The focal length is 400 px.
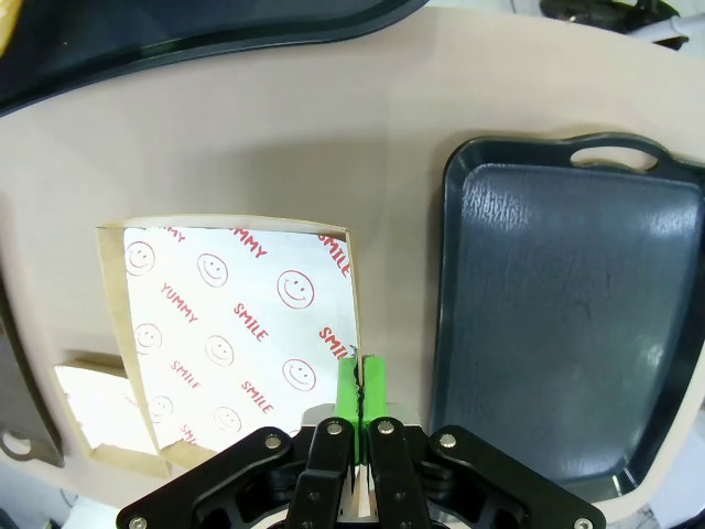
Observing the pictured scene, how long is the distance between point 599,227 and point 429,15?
211mm

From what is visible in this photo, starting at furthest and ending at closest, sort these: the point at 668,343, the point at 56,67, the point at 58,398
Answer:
the point at 58,398, the point at 668,343, the point at 56,67

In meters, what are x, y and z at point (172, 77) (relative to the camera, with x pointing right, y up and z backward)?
(-0.144, 0.152, -0.262)

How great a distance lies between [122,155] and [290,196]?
15.2 centimetres

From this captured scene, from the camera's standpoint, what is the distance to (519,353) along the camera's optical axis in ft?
1.061

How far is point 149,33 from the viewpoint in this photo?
24.7 centimetres

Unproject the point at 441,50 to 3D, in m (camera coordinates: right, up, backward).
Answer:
(0.060, 0.160, -0.253)

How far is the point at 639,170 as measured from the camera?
0.264 m

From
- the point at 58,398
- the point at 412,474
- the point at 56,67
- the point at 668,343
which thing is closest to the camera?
the point at 412,474

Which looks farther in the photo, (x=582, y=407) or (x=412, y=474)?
(x=582, y=407)

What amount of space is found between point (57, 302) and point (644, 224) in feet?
1.883

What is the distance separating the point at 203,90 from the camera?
0.266 meters

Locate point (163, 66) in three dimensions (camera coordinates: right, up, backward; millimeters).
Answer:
(-153, 162, -260)

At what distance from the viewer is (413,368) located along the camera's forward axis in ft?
1.097

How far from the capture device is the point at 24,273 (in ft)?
1.099

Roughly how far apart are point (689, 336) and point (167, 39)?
1.775 feet

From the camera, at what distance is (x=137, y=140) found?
28.0 cm

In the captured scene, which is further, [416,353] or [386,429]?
[416,353]

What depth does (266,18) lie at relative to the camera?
24.1cm

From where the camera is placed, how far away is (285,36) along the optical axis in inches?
9.56

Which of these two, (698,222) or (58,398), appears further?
(58,398)

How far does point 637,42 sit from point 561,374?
0.303 metres

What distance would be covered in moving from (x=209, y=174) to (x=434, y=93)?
7.01 inches
